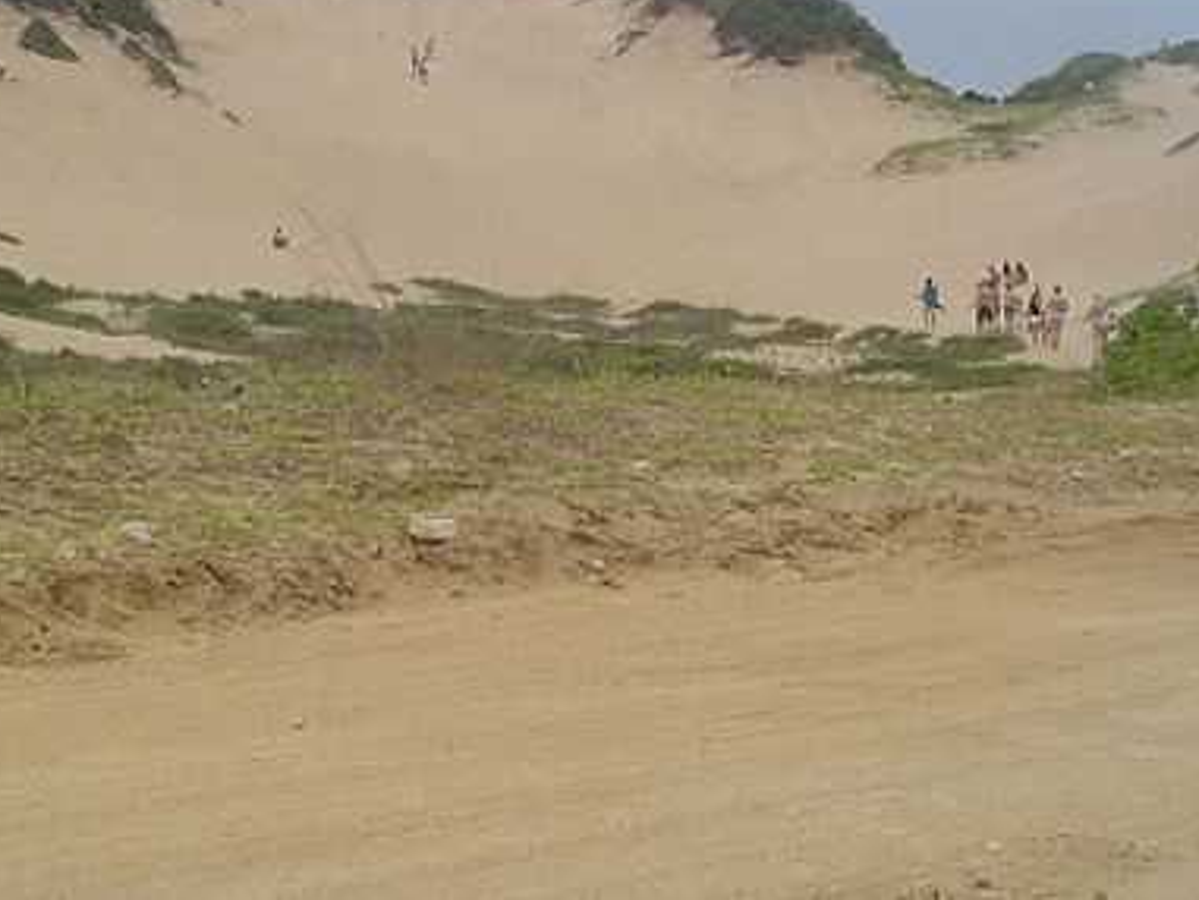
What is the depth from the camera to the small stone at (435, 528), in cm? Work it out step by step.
Edge pixels: (405, 528), (458, 528)
True size across the line of sight ≈ 24.3 cm
Size in pixels = 458 - 405 = 53 px
Focal length ≈ 2020 px
Depth = focal length · true size / size in pixels = 2020 · 24.3 / 53 = 926.2 cm
